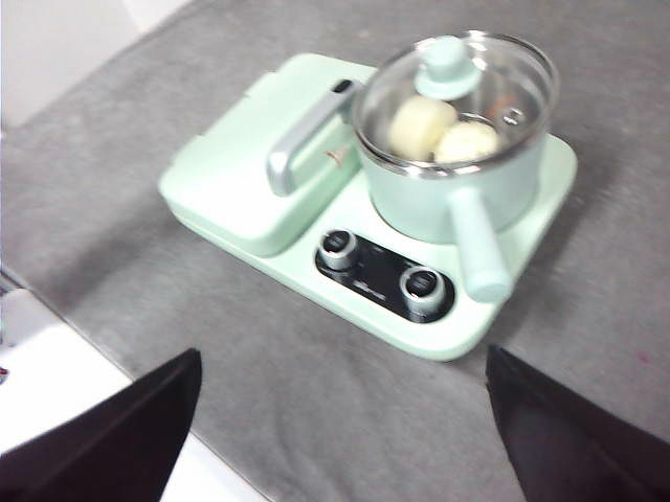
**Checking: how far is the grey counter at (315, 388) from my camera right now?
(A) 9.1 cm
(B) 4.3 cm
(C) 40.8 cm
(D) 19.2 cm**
C

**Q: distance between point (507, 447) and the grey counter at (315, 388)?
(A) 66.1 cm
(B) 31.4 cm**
B

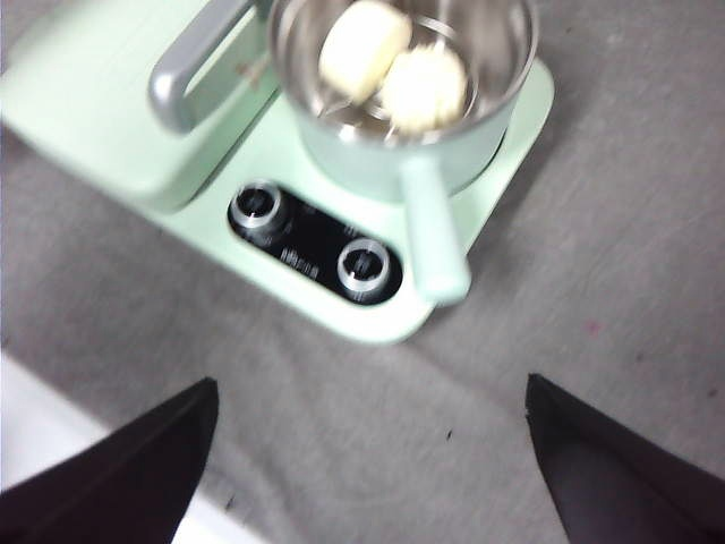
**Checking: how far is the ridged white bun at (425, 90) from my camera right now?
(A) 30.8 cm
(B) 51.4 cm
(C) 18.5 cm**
A

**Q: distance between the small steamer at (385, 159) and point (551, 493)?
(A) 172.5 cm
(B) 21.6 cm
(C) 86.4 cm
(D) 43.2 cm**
B

